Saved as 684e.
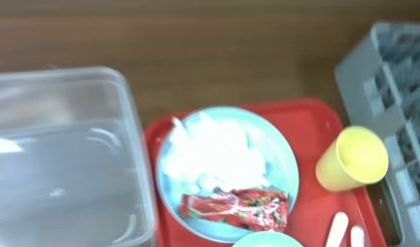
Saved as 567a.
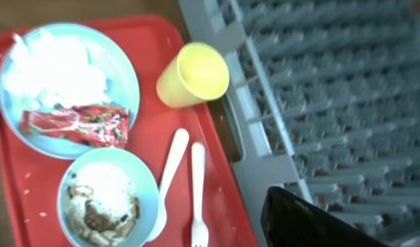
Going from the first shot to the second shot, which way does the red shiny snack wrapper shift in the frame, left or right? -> Left.
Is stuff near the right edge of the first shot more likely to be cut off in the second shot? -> No.
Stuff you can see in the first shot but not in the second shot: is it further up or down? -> Up.
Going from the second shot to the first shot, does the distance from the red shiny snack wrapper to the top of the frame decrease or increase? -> Increase.
